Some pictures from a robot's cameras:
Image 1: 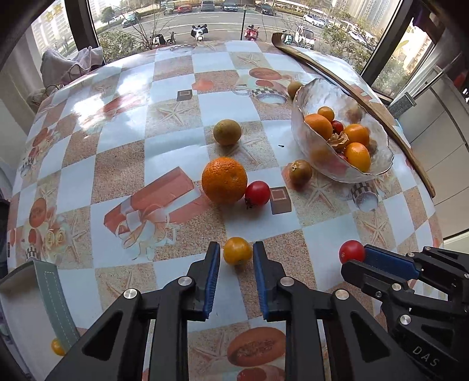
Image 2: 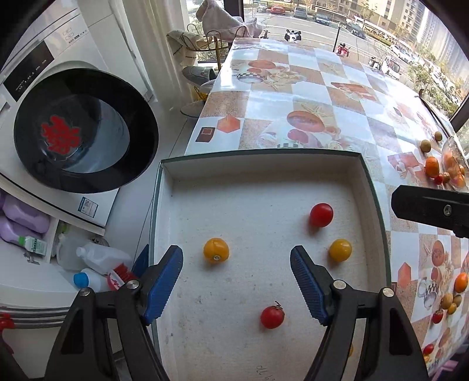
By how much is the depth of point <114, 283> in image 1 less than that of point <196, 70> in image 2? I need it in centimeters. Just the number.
59.6
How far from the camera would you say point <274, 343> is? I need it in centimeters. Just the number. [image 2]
12.5
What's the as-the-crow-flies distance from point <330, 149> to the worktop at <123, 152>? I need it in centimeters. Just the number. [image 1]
20.1
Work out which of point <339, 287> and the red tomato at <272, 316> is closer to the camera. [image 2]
point <339, 287>
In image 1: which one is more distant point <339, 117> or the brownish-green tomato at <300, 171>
point <339, 117>
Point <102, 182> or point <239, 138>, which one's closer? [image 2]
point <239, 138>
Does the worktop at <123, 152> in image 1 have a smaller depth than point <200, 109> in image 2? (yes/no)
yes
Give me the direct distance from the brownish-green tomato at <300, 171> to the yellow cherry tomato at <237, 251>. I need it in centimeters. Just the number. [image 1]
9.0
